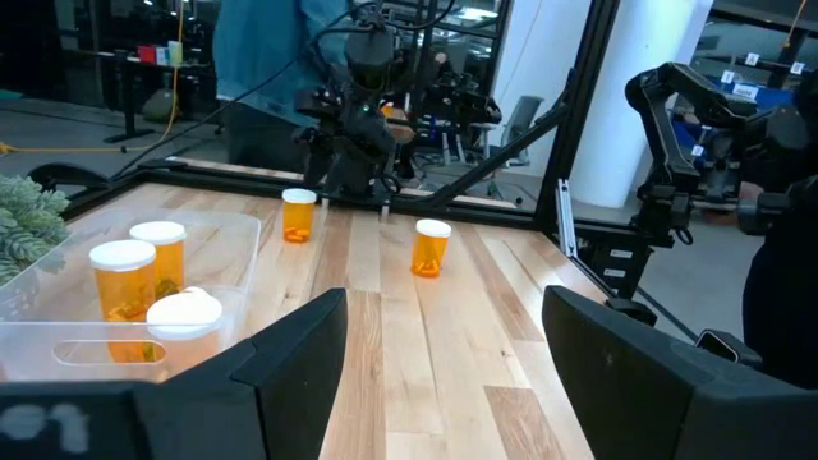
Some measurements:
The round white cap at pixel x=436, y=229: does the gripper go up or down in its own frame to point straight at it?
It's down.
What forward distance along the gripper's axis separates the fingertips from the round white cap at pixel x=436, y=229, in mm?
That'd be 413 millimeters.
